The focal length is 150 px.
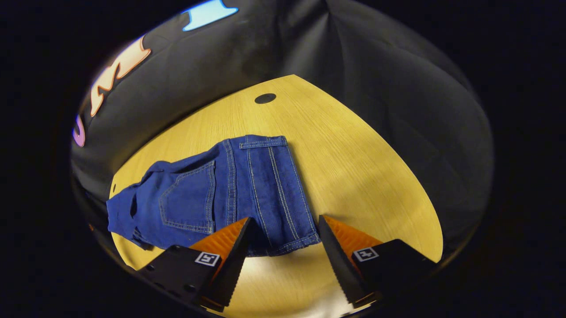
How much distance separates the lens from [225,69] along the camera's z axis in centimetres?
25.8

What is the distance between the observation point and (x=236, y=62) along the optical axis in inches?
9.83

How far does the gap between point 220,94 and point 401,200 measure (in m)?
0.475

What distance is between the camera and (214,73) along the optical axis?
0.834 feet

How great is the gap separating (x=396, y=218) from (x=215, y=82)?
483mm

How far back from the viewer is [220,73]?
26.3 centimetres

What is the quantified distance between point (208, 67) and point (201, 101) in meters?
0.119

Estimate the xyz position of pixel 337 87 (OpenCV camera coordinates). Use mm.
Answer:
(202, -318, 430)

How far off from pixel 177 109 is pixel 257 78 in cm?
25.0

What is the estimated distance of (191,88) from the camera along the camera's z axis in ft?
0.846

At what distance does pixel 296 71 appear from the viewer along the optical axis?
1.114 ft

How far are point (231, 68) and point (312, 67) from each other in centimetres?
24.1

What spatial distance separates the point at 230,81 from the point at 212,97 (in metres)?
0.071

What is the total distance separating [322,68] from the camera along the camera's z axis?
34.3 cm

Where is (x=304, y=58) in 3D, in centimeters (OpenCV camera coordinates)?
(6.1, -34.3, 29.9)

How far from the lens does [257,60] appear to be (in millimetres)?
266

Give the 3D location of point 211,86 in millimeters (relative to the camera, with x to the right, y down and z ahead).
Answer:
(-189, -227, 286)

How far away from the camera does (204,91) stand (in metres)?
0.288

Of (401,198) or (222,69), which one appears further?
(222,69)
